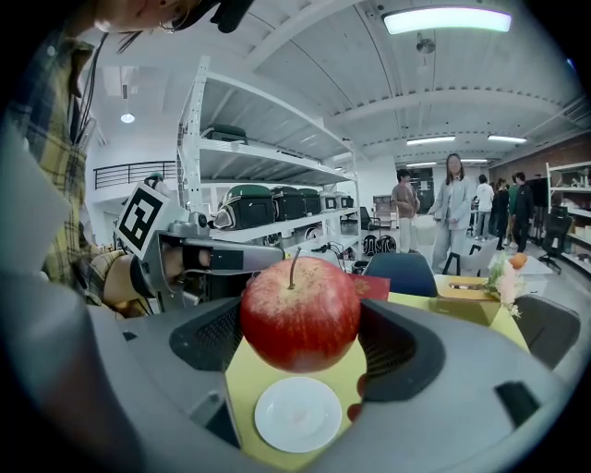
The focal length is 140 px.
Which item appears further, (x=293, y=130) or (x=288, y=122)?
(x=293, y=130)

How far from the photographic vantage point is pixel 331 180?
1.747 m

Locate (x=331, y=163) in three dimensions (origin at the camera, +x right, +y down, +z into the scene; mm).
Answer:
(562, -1181, 2186)

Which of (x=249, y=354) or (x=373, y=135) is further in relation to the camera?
(x=373, y=135)

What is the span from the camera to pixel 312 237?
96.11 inches

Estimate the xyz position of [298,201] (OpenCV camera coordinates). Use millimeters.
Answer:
(-1, -230, 1022)

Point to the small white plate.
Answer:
(297,414)

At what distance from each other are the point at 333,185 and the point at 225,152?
1.849 meters

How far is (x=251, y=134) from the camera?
1122 millimetres

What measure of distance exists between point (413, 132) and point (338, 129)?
2.136 metres

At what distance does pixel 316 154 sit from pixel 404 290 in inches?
77.82

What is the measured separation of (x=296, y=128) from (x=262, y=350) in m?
1.483

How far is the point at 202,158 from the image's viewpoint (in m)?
0.561

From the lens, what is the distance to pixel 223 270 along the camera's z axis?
12.8cm

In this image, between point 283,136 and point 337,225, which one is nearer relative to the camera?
point 283,136

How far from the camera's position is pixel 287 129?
1.128m

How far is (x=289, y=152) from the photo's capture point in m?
1.649

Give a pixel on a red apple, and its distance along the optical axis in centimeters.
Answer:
(301, 314), 6.4 centimeters

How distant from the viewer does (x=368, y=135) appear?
10.242 feet
